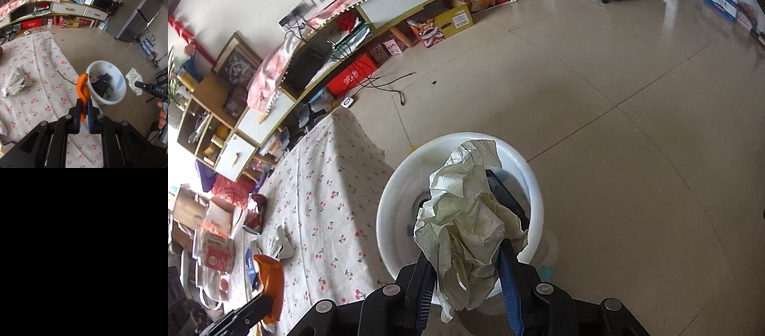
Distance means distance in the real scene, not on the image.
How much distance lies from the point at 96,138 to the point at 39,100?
0.596 feet

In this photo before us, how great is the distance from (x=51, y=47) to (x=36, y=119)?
25.3 centimetres

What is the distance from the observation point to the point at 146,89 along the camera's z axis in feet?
0.580

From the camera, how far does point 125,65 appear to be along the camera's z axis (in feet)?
3.185

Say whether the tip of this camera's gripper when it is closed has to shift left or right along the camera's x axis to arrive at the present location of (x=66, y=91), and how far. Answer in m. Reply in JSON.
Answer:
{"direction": "left", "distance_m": 0.048}

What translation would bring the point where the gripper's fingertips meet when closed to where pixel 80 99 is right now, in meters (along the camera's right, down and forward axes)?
(-0.004, -0.009, -0.024)

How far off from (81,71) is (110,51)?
607mm

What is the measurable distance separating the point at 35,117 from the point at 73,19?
138.6 centimetres

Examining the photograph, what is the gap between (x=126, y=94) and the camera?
743 mm

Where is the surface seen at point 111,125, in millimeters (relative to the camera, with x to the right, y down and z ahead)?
(24, 37, 61)

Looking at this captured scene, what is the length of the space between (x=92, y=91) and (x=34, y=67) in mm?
199

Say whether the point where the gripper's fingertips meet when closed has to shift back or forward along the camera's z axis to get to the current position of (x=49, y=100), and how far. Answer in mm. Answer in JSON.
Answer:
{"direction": "forward", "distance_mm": 51}

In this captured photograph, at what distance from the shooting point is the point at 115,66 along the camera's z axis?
1.131 feet

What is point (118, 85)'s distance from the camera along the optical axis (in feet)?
1.187

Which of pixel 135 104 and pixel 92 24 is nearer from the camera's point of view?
pixel 135 104

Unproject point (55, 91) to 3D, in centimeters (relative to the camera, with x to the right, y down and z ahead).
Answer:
(-7.4, 1.9, 20.0)

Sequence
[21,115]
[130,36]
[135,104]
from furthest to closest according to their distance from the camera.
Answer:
[130,36]
[135,104]
[21,115]

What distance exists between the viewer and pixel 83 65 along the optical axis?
704mm

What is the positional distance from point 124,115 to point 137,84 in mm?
555

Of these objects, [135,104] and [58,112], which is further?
[135,104]

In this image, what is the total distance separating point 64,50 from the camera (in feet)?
2.318

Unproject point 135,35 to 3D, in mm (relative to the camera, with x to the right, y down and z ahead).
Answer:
(1255, -1163, 1337)

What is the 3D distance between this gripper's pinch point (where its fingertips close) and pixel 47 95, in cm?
10.7

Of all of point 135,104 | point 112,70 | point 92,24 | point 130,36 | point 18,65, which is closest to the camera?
point 18,65

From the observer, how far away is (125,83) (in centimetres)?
32.1

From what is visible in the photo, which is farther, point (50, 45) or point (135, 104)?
point (135, 104)

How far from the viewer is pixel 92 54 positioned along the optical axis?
0.820 m
